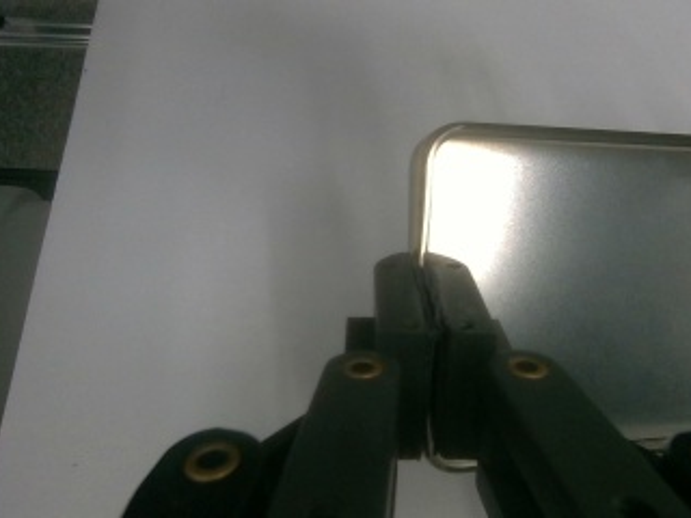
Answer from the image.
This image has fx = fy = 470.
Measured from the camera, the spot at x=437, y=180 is 0.093 meters away.
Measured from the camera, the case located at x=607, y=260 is 0.097 meters away.
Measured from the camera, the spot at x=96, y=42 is 0.242 meters away.
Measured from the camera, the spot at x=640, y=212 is 0.096 meters away.
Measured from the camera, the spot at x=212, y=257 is 0.192 meters away.
